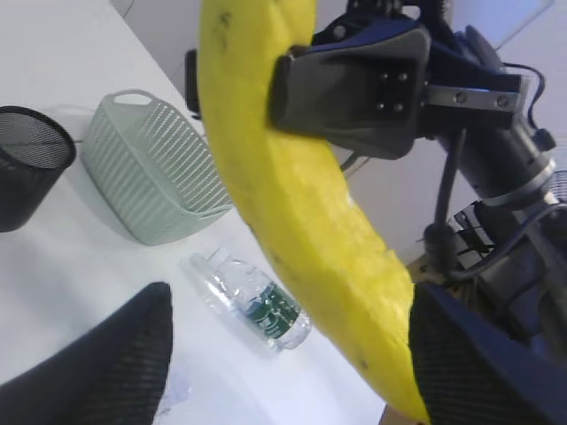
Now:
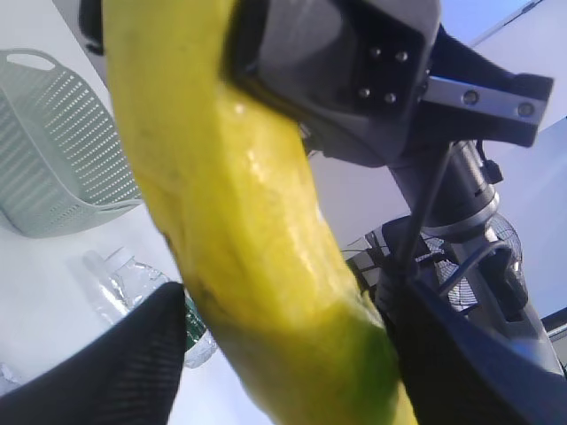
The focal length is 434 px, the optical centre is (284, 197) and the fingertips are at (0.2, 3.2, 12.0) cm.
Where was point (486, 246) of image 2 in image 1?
[543, 209]
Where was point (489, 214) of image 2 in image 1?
[545, 179]
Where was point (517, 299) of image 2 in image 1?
out of view
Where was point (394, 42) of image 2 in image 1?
[393, 68]
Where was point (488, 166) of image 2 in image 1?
[540, 134]
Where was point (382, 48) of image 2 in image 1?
[388, 72]
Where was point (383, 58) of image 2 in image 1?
[389, 80]
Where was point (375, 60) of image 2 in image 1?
[384, 82]
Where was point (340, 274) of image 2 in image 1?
[368, 239]
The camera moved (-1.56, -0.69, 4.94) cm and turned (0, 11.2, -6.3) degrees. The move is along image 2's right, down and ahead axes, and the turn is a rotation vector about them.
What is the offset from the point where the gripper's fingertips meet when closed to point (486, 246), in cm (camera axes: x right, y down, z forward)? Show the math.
Match in image 1: (543, 209)
Lens distortion: small
Without the rotation = (543, 209) rotated by (0, -11.2, 6.3) degrees = (436, 229)
Disparity in x = 436 - 486 = -50 px
Pixels from centre = 436 - 284 = 152 px
Depth = (focal length × move right - pixels from centre × move ahead) / disparity = (434 × (-1.56) - 152 × 4.94) / (-50) = (-677.04 - 750.88) / (-50) = -1427.92 / (-50) = 28.6 cm
Right of the camera = (x - centre x) × depth / focal length = (486 - 284) × 28.6 / 434 = 13.3 cm
Down from the camera = (y - centre y) × depth / focal length = (246 - 197) × 28.6 / 434 = 3.2 cm
From the fingertips = (right, down, depth) - fingertips = (13.3, 3.2, 28.6) - (0.2, 3.2, 12.0) = (13.1, 0.0, 16.6) cm
Between the fingers? no
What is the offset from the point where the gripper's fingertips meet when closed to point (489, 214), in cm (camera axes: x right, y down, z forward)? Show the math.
Match in image 1: (545, 179)
Lens distortion: small
Without the rotation = (545, 179) rotated by (0, -11.2, 6.3) degrees = (441, 202)
Disparity in x = 441 - 489 = -48 px
Pixels from centre = 441 - 284 = 157 px
Depth = (focal length × move right - pixels from centre × move ahead) / disparity = (434 × (-1.56) - 157 × 4.94) / (-48) = (-677.04 - 775.58) / (-48) = -1452.62 / (-48) = 30.3 cm
Right of the camera ≈ 14.1 cm
Down from the camera ≈ 1.2 cm
From the fingertips = (right, down, depth) - fingertips = (14.1, 1.2, 30.3) - (0.2, 3.2, 12.0) = (13.9, -2.0, 18.3) cm
Between the fingers? no
